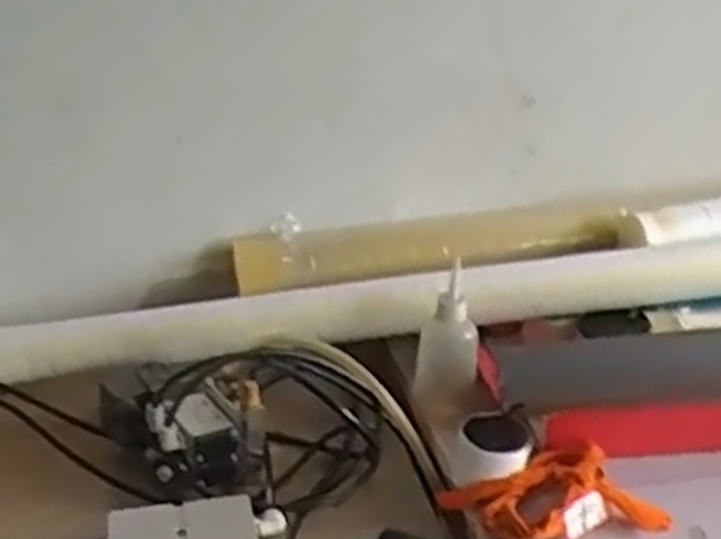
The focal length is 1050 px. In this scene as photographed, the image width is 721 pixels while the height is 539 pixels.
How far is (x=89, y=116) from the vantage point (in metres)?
0.93

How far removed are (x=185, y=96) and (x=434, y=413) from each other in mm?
356

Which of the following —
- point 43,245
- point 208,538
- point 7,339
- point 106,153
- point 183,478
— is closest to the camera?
point 208,538

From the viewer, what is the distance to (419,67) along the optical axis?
103.2 cm

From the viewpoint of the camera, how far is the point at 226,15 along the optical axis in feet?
2.89

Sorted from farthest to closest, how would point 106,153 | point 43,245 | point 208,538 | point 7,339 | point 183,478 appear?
point 43,245 > point 106,153 > point 7,339 > point 183,478 > point 208,538

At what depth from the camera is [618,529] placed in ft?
2.42

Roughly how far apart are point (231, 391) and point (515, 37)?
1.532 feet

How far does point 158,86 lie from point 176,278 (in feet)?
0.58

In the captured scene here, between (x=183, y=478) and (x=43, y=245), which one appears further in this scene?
(x=43, y=245)

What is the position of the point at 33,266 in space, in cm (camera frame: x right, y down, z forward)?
(-34.7, -0.4, 109.3)

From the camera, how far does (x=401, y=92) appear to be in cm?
104.2

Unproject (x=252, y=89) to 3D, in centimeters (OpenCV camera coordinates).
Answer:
(-9.9, -16.5, 96.5)

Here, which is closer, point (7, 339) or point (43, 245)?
point (7, 339)

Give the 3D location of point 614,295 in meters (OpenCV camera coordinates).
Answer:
(0.221, 0.023, 0.935)

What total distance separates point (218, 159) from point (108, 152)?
10.5 cm

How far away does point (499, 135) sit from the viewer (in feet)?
3.59

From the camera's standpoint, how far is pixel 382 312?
88.7 centimetres

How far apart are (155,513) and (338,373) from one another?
0.18 metres

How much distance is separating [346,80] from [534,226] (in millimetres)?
227

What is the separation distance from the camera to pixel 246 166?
3.370 feet

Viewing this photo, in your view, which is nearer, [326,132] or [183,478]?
[183,478]

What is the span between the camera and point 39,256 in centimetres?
109.1
